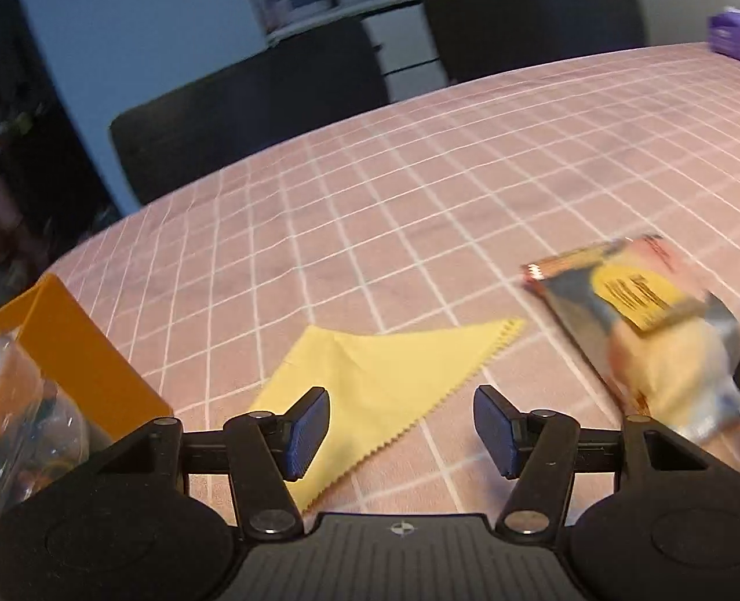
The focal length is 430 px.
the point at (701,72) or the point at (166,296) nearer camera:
point at (166,296)
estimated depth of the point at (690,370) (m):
0.139
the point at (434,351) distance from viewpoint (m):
0.213
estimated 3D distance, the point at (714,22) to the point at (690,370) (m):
0.718
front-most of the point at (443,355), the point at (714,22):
point at (443,355)
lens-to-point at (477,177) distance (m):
0.326
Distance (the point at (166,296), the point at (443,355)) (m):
0.246
